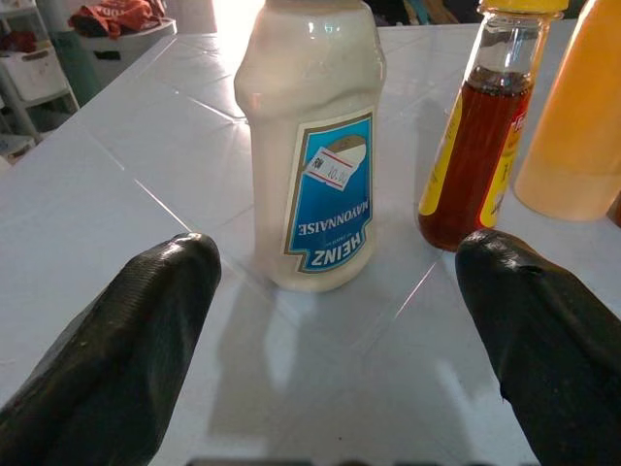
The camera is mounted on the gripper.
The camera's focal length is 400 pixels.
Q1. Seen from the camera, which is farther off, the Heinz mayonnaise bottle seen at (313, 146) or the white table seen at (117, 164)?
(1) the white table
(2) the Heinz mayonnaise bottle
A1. (1)

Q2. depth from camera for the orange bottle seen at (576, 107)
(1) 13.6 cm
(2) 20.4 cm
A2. (2)

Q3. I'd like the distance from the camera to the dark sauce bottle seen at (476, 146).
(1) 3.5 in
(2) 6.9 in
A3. (2)

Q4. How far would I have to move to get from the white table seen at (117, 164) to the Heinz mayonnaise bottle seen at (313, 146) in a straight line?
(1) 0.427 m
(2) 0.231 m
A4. (2)

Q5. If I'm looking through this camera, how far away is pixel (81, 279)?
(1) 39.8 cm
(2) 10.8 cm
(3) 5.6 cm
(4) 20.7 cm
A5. (4)

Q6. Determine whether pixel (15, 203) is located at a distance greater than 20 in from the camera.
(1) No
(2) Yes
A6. (1)

